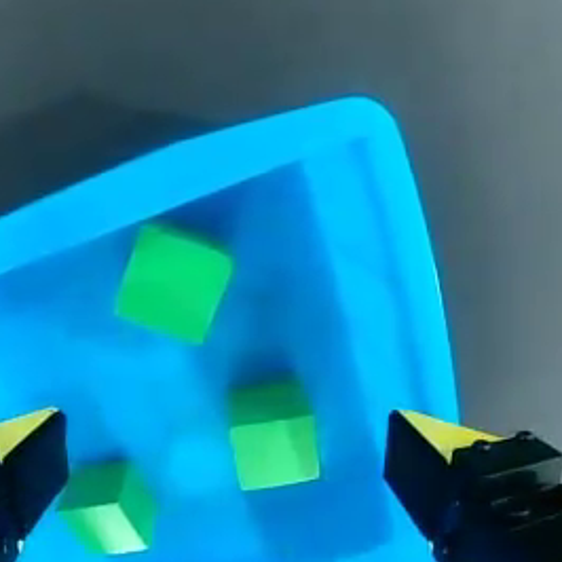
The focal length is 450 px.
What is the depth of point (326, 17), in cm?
15.1
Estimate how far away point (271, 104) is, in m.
0.16
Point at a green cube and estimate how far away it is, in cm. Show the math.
Location: (174, 284)
Edge pixels: (156, 331), (191, 236)
Size in the image = √((191 − 156)² + (331 − 236)²) = 101 px
Real size ≈ 3.1 cm
Depth = focal length × real size ÷ size in the image = 450 × 3.1 ÷ 101 = 13.8 cm
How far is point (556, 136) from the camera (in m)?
0.16
